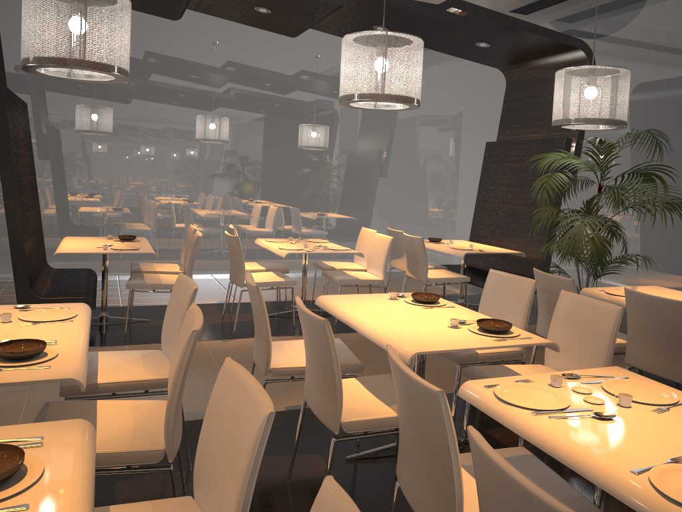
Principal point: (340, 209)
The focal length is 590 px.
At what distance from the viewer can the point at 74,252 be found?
469 centimetres

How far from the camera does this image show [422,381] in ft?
5.39

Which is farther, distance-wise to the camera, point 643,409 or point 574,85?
point 574,85

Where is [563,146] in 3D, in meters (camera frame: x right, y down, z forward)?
(2.36, -0.67, 6.25)

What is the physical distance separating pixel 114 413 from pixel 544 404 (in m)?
1.60

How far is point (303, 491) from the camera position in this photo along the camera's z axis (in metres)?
2.67

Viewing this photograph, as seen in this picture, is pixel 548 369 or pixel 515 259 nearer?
pixel 548 369

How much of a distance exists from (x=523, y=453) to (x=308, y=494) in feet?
3.42

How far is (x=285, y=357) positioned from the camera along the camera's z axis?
312 centimetres

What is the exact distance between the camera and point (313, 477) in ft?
9.14

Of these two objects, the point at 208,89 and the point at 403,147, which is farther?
the point at 403,147

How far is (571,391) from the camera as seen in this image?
2.04 meters

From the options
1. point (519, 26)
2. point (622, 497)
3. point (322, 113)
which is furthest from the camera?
point (322, 113)

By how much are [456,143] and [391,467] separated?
271 inches

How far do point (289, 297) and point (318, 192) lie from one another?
6.51 ft

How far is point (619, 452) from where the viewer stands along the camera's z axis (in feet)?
5.19

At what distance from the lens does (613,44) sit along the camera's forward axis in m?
7.40

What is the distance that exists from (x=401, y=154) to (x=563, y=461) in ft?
24.4

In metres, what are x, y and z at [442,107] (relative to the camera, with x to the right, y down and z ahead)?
(1.57, -1.58, 9.08)

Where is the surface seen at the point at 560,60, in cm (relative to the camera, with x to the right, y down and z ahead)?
(246, -167, 660)

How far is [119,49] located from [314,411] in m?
2.51

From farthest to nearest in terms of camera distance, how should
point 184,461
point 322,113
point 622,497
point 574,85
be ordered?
point 322,113 → point 574,85 → point 184,461 → point 622,497

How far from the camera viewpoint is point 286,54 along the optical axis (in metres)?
8.10
